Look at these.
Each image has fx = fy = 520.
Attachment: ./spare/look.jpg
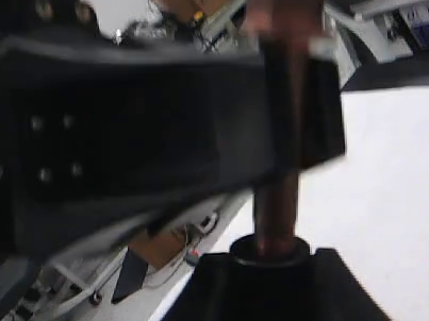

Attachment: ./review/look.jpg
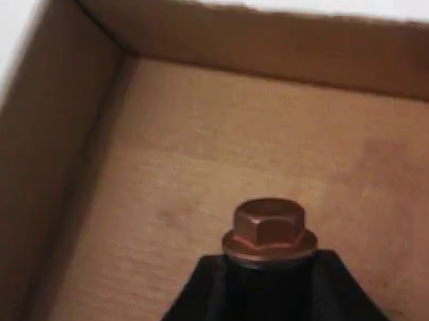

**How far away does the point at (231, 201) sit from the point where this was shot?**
19.2 centimeters

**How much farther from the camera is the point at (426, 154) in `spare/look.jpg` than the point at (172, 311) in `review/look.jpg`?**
41.6 centimeters

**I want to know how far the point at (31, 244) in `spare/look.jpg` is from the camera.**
12.7 centimeters

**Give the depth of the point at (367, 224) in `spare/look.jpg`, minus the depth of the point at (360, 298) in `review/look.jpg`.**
40.0 centimeters

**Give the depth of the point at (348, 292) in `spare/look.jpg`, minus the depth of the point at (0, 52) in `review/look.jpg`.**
-13.4 centimeters

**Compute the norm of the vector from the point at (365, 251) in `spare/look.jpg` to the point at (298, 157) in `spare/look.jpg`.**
39.6 centimeters

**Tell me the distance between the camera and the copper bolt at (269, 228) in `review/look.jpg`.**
10.6 centimeters

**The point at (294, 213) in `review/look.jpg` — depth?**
10.7 centimeters

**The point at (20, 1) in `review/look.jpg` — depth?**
23.9 centimeters

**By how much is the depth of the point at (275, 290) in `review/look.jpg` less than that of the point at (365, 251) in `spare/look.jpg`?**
36.6 centimeters

